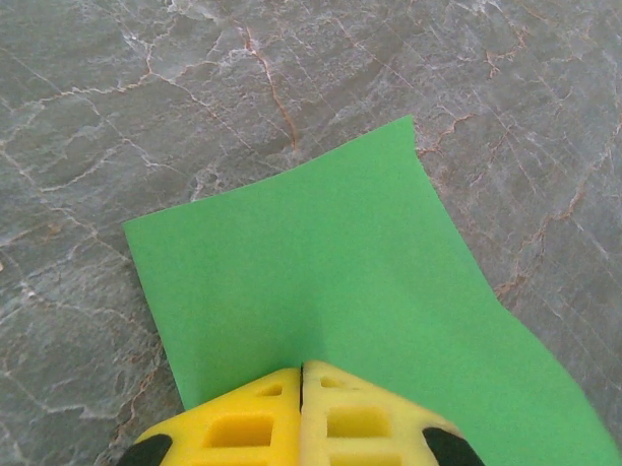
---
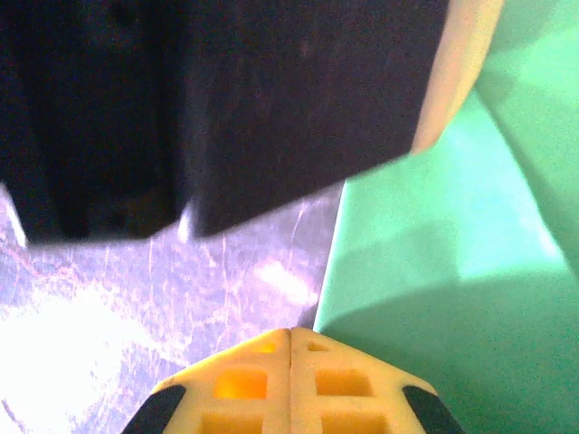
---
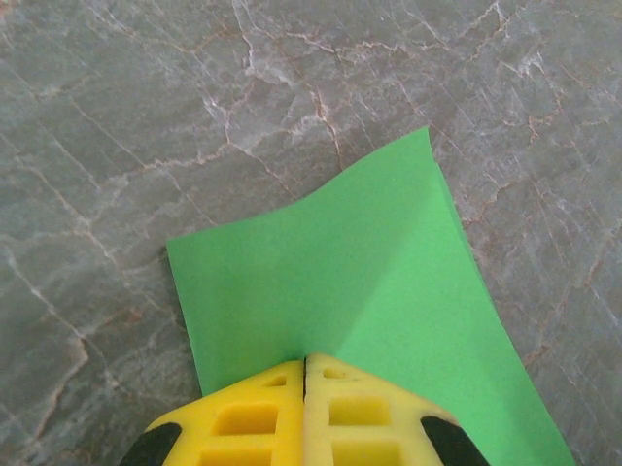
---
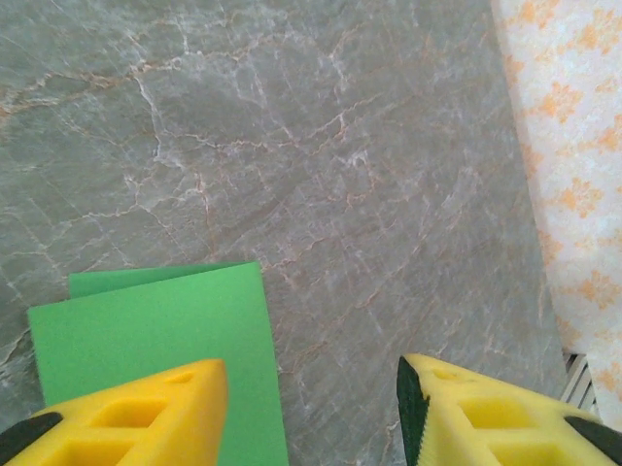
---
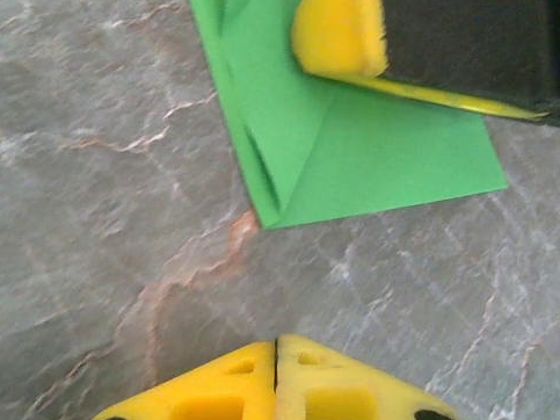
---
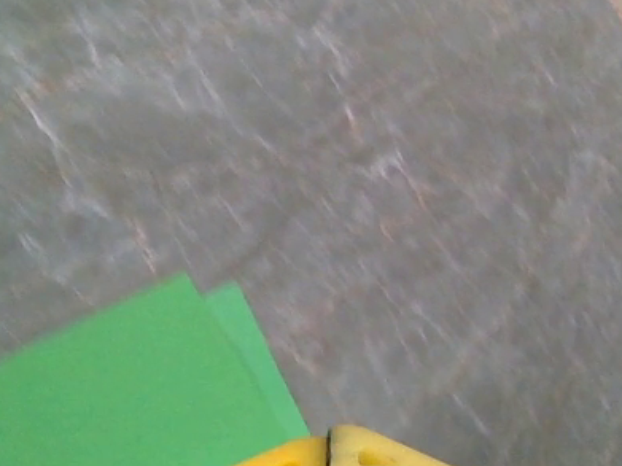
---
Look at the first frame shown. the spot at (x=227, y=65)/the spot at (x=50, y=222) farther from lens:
spot at (x=227, y=65)
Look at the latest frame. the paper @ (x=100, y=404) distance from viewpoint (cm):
19
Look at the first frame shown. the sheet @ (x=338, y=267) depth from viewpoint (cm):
11
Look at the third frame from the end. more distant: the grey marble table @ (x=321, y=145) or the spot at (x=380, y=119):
spot at (x=380, y=119)
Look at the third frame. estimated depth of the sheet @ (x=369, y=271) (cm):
11
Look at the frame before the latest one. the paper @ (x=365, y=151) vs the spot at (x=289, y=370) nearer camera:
spot at (x=289, y=370)
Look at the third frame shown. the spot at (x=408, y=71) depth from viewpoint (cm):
14
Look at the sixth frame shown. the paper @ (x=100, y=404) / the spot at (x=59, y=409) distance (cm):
1
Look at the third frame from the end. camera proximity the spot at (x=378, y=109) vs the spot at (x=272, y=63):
spot at (x=272, y=63)
